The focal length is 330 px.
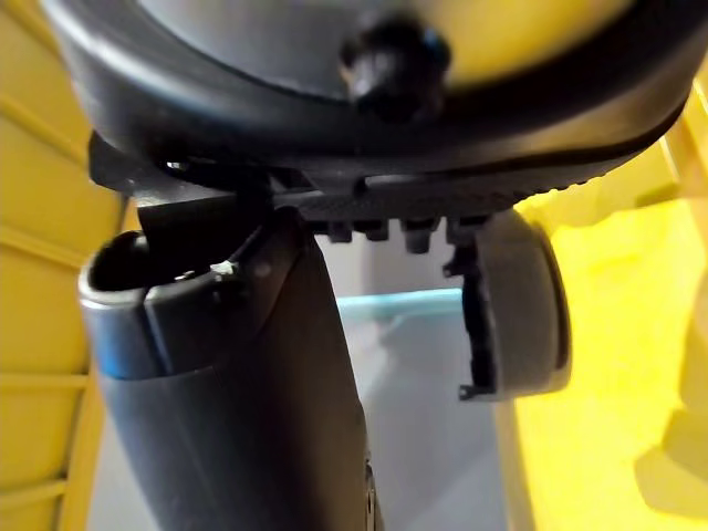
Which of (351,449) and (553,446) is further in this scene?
(553,446)

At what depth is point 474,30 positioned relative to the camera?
0.048m

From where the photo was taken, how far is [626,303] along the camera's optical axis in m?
0.115

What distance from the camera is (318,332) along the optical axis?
75 mm

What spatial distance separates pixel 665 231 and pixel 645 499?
0.288ft

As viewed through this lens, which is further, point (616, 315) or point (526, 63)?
point (616, 315)

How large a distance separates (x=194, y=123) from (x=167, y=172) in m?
0.014

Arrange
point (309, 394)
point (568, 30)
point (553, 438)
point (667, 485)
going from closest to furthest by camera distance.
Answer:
point (568, 30) < point (309, 394) < point (667, 485) < point (553, 438)

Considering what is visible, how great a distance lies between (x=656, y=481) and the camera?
0.340 feet

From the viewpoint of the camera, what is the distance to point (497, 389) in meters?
0.151

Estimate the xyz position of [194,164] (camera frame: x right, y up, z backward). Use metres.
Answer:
(-0.032, 0.020, -0.065)

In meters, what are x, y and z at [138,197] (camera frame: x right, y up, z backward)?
(-0.046, 0.015, -0.069)

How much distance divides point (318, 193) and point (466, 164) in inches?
1.20

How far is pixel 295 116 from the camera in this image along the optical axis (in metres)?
0.057

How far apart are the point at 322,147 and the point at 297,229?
0.019 m

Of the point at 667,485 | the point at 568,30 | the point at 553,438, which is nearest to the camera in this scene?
the point at 568,30

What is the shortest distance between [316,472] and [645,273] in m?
0.113

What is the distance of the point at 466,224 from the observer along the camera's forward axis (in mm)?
90

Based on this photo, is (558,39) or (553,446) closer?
(558,39)

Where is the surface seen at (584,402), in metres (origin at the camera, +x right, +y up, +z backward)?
(0.095, -0.056, -0.143)

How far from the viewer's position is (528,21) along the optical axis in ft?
0.153

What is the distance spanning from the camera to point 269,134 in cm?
5.9
